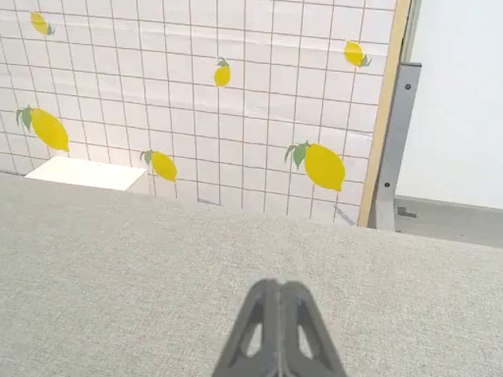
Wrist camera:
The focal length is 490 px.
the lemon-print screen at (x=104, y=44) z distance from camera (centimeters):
93.9
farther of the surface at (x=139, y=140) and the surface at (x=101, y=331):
surface at (x=139, y=140)
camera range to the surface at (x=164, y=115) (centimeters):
97.3
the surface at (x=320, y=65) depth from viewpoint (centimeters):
85.8
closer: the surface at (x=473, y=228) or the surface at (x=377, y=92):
surface at (x=377, y=92)
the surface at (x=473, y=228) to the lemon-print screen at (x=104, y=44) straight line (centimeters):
88.4
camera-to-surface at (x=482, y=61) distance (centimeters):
97.2
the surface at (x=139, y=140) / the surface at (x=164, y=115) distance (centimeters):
8.5
